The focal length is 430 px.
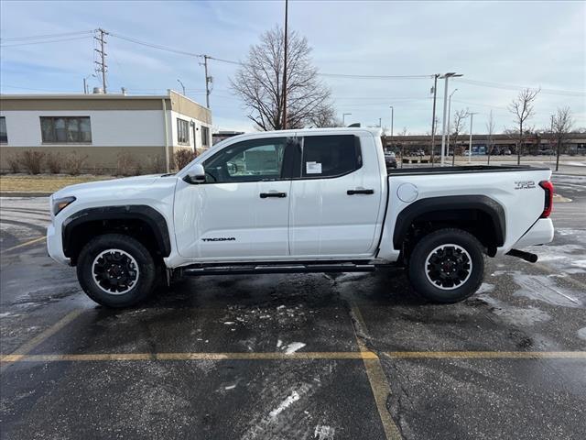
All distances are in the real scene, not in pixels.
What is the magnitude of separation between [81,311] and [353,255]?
10.3 ft

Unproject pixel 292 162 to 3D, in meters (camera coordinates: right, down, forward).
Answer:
(0.00, -0.61, 4.56)

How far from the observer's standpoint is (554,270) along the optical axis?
6.05 meters

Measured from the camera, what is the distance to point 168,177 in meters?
4.74

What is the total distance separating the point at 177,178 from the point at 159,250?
0.82m

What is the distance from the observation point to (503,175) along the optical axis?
4500mm

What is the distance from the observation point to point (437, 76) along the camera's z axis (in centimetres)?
3594

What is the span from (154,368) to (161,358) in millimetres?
165

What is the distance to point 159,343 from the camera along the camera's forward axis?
3979 millimetres

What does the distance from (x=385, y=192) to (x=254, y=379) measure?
231 centimetres

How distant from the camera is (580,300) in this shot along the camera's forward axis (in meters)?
4.88

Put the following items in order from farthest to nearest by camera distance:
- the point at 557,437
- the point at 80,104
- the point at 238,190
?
1. the point at 80,104
2. the point at 238,190
3. the point at 557,437

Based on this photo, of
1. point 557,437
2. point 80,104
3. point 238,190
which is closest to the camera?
point 557,437

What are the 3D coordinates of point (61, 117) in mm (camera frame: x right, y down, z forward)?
(-13730, -6063, 25344)

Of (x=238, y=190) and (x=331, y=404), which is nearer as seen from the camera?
(x=331, y=404)

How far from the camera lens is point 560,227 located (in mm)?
9344

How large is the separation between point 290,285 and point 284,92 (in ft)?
63.5

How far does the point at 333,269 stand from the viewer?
4590 mm

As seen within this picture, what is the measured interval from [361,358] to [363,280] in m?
2.23

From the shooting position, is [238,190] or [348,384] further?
[238,190]

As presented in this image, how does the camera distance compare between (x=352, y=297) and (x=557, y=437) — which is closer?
(x=557, y=437)

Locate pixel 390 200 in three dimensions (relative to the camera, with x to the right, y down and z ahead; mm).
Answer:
(1032, -208, 4516)

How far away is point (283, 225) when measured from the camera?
179 inches
